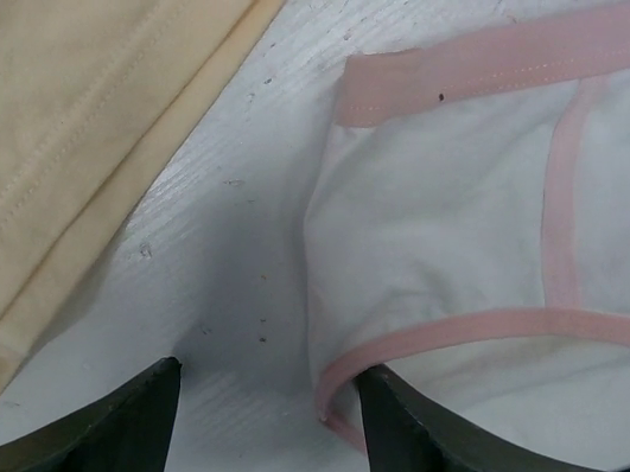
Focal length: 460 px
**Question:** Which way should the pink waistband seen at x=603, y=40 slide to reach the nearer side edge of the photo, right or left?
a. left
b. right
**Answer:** b.

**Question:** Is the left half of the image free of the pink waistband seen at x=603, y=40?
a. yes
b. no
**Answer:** a.

